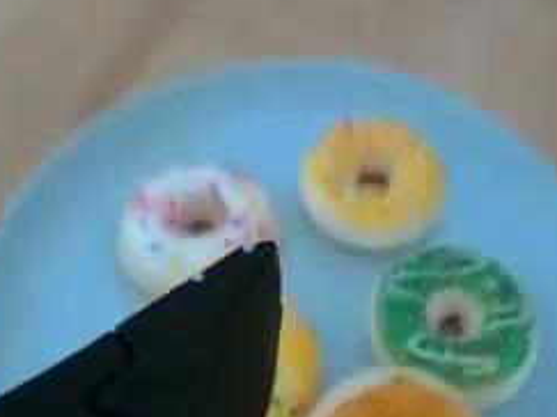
Q: In which direction, right or left, would the green-frosted donut located at [450, 305] travel across the frame if it were taken away from the middle? Format: JSON
A: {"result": "right"}
Q: Of the white sprinkled donut located at [195, 218] or the green-frosted donut located at [450, 305], which one would someone be wrong to call the one on the left in this photo? Format: JSON
A: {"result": "the green-frosted donut"}
Q: When handing tools across in bottom-to-top image order, which of the green-frosted donut located at [450, 305] or the white sprinkled donut located at [195, 218] passes over first? Format: JSON
A: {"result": "the green-frosted donut"}
